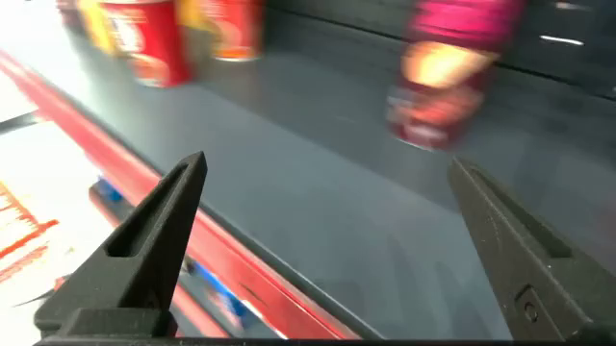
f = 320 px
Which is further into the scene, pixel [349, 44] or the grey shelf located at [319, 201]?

pixel [349, 44]

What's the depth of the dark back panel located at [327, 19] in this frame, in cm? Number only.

46.1

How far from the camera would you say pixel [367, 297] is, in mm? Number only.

226

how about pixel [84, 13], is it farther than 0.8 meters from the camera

No.

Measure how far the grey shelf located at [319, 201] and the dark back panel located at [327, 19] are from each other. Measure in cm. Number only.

30.4

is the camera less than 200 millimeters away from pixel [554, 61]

No.

